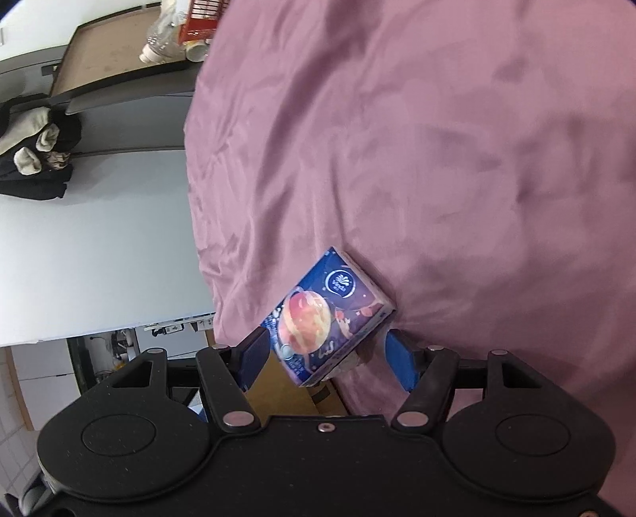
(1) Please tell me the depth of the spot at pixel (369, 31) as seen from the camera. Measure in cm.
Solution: Around 12.6cm.
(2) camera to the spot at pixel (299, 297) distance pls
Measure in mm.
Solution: Around 168mm.
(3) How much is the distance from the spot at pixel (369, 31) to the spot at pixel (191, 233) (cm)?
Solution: Around 144.9cm.
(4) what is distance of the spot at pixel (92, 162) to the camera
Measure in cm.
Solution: Around 110.6cm.
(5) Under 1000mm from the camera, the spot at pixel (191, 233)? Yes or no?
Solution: No.
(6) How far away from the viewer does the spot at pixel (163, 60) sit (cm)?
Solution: Around 49.2cm.
